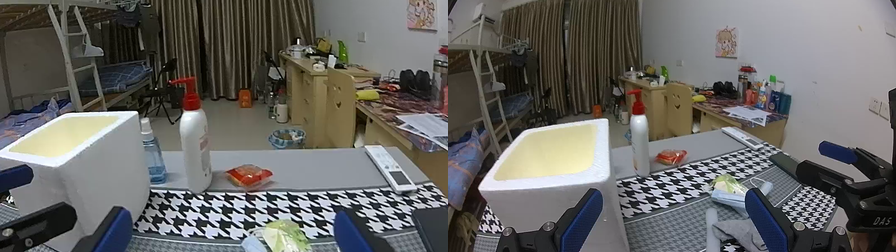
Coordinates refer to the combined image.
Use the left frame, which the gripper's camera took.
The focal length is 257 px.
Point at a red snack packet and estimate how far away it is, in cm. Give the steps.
Position in the image: (248, 176)
Edges: (226, 176), (271, 176)
Size in the image = 271 - 226 = 45 px
True size ≈ 8.4 cm
Distance = focal length · true size / size in the image = 257 · 8.4 / 45 = 48.0 cm
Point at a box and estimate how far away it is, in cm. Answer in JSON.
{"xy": [81, 169], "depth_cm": 24.7}
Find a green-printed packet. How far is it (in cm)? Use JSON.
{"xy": [285, 241], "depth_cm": 29.0}
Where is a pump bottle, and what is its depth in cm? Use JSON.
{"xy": [195, 140], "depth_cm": 40.7}
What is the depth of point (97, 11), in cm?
236.6
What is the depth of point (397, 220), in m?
0.33
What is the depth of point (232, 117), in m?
3.08
